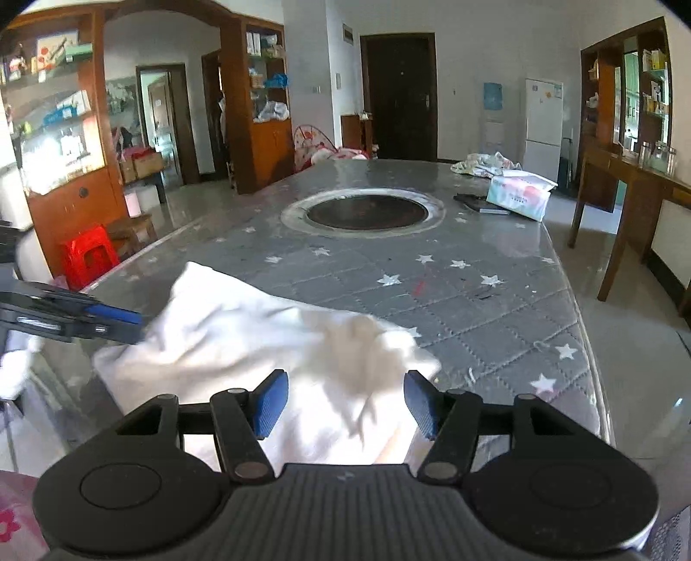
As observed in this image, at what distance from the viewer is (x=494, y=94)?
323.4 cm

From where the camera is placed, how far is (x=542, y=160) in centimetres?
314.2

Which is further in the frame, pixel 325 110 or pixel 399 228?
pixel 325 110

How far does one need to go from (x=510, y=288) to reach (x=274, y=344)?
0.897 feet

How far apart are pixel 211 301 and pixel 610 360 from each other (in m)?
1.52

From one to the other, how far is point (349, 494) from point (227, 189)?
433.6 cm

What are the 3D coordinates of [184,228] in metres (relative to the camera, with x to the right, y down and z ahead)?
(-0.340, -0.147, 0.597)

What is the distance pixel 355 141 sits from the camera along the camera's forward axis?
3838mm

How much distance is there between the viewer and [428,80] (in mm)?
3571

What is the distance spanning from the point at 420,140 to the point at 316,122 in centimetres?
157.7

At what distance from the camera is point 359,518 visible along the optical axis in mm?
43

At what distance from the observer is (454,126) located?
12.415 feet

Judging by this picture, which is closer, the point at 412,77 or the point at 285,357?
the point at 285,357

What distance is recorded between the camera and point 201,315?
10.33 inches

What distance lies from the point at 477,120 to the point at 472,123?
8.7 centimetres

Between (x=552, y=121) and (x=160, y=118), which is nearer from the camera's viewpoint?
(x=552, y=121)

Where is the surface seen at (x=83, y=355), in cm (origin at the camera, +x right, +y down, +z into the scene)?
(-30.7, 6.5, 27.3)

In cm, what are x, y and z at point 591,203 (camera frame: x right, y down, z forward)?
(292.2, -114.4, 287.1)

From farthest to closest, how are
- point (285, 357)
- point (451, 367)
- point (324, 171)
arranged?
1. point (324, 171)
2. point (451, 367)
3. point (285, 357)

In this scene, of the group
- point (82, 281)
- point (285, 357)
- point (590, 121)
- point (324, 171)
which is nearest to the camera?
point (285, 357)

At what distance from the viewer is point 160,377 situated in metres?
0.21

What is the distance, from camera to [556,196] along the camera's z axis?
304.5cm

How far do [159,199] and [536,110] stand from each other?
193.05 inches
